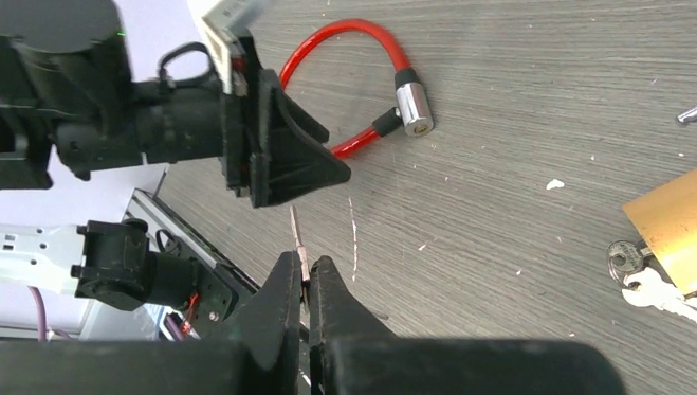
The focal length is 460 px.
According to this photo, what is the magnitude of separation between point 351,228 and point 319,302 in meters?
0.321

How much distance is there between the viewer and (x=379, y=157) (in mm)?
425

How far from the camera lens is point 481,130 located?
36.2cm

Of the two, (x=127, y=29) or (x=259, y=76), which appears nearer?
(x=259, y=76)

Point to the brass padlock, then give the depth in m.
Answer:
(691,231), 0.243 m

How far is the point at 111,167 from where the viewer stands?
0.976ft

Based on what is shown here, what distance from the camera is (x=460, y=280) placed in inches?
13.27

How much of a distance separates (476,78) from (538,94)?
0.184 feet

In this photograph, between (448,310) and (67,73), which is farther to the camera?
(448,310)

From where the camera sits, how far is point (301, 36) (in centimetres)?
56.8

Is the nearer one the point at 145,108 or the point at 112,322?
the point at 145,108

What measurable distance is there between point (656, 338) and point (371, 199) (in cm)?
22.9

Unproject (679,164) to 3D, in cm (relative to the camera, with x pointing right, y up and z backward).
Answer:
(18.6, 1.8, -27.0)

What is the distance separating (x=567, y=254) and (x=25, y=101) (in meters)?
0.335

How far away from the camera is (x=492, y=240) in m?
0.329

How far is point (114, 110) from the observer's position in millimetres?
262

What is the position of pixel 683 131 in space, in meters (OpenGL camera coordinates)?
(0.190, 0.037, -0.274)

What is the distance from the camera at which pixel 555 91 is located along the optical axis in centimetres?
33.2
